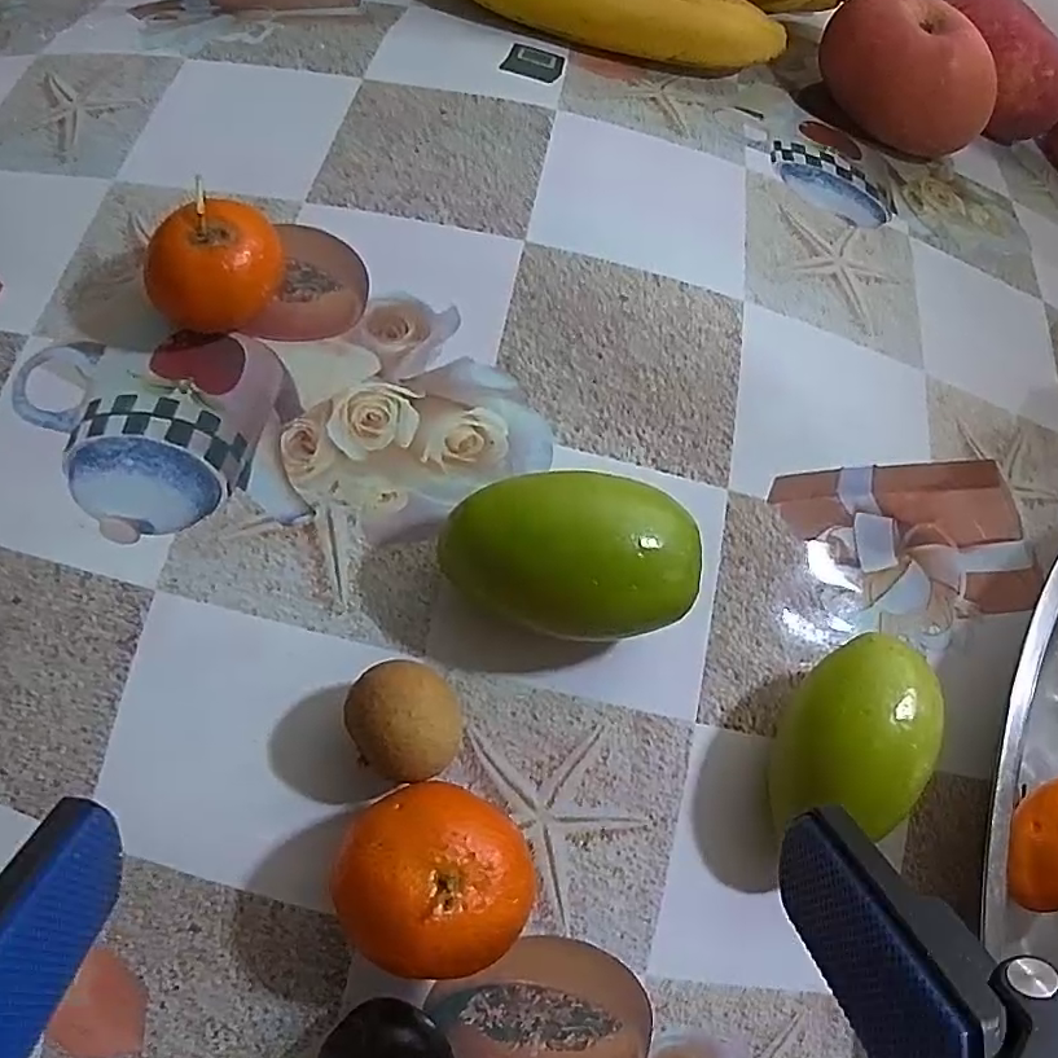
Q: In this picture, how far from the camera is the dark cherry seen at (x=385, y=1057)? (Unit: centimetres)
A: Roughly 13.8 cm from the viewpoint.
Q: I'm curious how wide the brown fruit seen at (x=403, y=720) is. (Unit: centimetres)
A: roughly 2.3 cm
Q: the depth at the brown fruit seen at (x=403, y=720)? (Unit: centimetres)
A: Around 15.6 cm.
Q: Tell me how far into the scene the small orange seen at (x=215, y=267) sits, measured from the camera. (Unit: centimetres)
A: About 18.1 cm.
